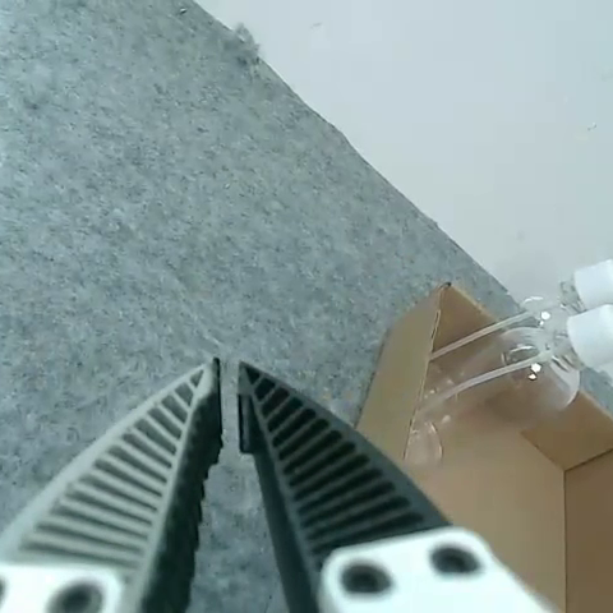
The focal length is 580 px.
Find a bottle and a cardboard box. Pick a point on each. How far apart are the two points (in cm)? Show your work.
Bottle: at (526, 367), depth ≈ 25.4 cm
Cardboard box: at (554, 492), depth ≈ 30.9 cm
Difference in the image plane ≈ 8.1 cm
Depth difference = 30.9 − 25.4 = 5.5 cm
Distance = √(difference in the image plane² + depth difference²) = √(8.1² + 5.5²) = 9.8 cm
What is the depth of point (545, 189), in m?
0.435
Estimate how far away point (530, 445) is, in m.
0.319
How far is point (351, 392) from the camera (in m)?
0.271
